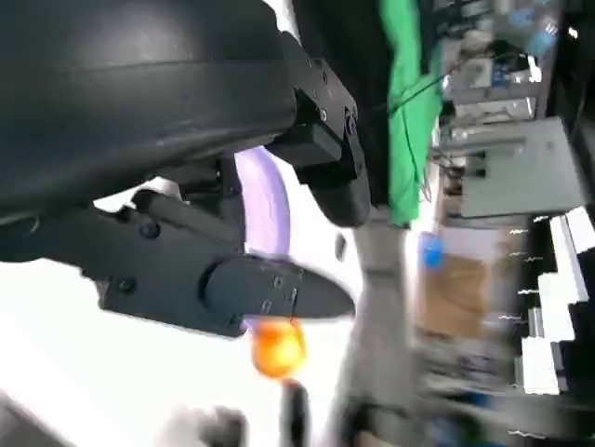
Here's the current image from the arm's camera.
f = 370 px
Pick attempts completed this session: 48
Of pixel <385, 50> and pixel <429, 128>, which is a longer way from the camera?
pixel <429, 128>
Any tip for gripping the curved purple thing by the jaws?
Close slowly, grip gently
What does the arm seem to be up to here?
Probably reaching for a tabletop object
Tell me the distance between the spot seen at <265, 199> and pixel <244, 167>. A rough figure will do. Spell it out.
five centimetres
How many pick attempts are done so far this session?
48 pick attempts
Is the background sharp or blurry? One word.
Blurry
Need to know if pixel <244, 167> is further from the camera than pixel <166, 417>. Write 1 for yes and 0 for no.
1
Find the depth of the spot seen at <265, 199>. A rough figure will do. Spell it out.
forty-three centimetres
